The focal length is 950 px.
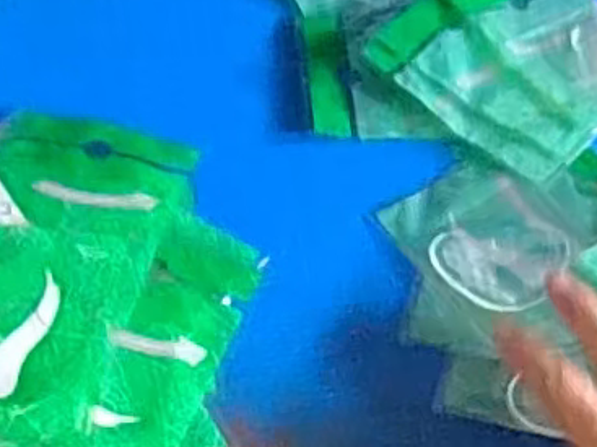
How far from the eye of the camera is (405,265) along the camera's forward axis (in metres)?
0.473

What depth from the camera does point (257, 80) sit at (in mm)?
559

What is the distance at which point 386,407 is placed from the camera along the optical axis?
42.4cm

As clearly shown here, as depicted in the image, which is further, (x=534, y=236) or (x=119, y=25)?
(x=119, y=25)

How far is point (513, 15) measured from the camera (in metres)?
0.579

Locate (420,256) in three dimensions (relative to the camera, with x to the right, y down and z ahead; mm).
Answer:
(62, 17, 478)

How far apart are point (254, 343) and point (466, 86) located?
0.199 m

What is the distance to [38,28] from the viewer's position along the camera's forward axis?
1.943 feet

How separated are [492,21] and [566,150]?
101 mm

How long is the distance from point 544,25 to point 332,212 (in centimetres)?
19.3

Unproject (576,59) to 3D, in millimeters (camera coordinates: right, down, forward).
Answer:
(164, -97, 560)

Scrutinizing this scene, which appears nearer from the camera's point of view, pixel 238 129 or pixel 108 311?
pixel 108 311

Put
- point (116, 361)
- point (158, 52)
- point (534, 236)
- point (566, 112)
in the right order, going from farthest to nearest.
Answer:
point (158, 52) > point (566, 112) > point (534, 236) > point (116, 361)

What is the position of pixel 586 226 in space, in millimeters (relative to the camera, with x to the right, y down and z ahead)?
(149, 1, 484)

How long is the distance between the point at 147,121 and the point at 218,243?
9.8cm

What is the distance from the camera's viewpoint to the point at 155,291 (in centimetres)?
44.6

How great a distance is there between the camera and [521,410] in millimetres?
415

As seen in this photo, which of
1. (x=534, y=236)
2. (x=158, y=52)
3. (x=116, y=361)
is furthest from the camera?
(x=158, y=52)

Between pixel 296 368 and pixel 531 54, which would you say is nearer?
pixel 296 368

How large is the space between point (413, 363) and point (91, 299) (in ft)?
0.490

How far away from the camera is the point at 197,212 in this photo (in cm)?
48.2

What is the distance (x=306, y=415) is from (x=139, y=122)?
196 millimetres

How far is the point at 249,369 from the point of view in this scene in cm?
43.3
